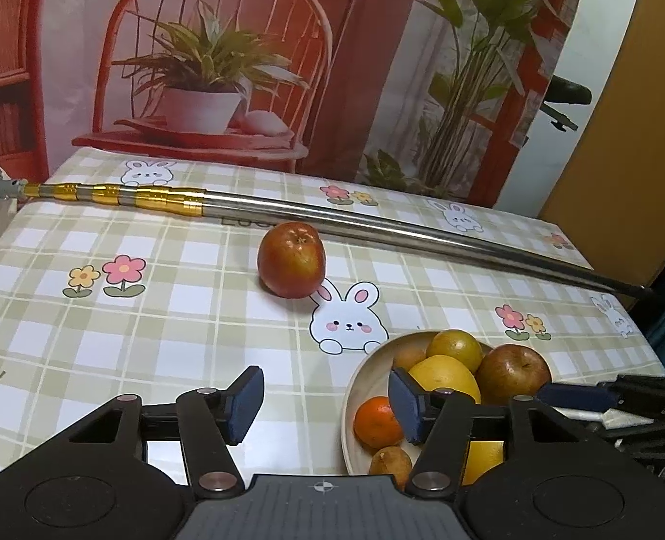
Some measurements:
depth gap point (510,271) vs point (543,352) ... 10.9 centimeters.
less depth (point (290,75) vs point (508,342)) ... Point (508,342).
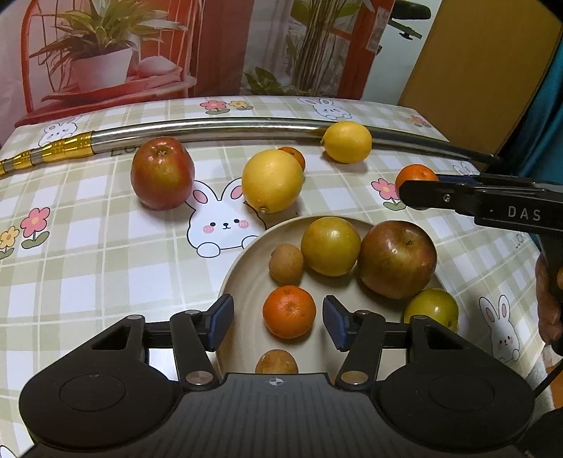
less depth (point (375,183) vs point (228,67)) ... Point (375,183).
